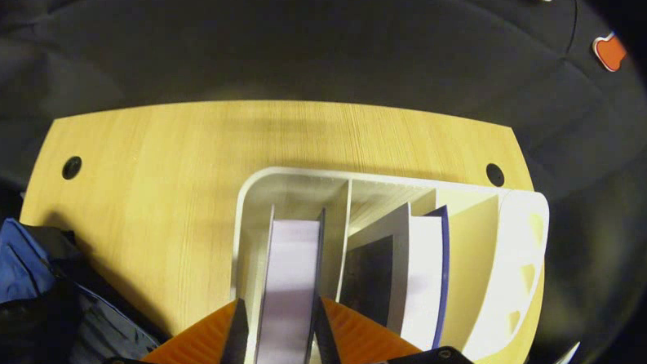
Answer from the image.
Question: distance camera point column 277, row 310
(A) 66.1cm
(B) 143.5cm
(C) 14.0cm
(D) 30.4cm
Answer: (C)

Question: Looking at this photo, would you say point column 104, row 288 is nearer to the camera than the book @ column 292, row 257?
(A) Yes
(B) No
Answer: (B)

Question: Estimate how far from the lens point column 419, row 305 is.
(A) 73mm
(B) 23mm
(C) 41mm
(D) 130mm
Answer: (D)

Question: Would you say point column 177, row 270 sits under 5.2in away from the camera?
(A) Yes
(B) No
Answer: (B)

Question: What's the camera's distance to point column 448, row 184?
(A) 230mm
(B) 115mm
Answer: (A)

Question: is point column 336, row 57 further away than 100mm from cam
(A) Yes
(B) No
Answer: (A)

